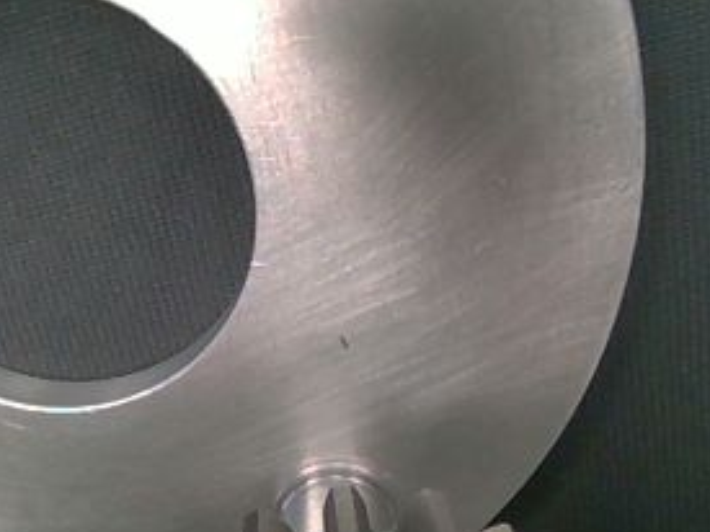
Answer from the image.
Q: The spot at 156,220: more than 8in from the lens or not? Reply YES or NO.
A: NO.
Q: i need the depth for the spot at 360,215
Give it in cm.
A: 11.3cm.
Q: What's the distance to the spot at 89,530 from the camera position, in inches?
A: 4.9in.
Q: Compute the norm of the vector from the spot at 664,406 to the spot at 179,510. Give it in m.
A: 0.064m.
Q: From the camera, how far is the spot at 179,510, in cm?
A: 12.5cm.
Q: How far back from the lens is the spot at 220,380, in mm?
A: 120mm.
